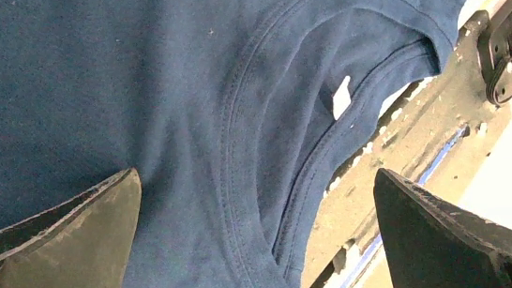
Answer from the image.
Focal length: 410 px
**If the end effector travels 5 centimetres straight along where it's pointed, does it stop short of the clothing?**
Nope

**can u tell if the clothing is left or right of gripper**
I'm going with left.

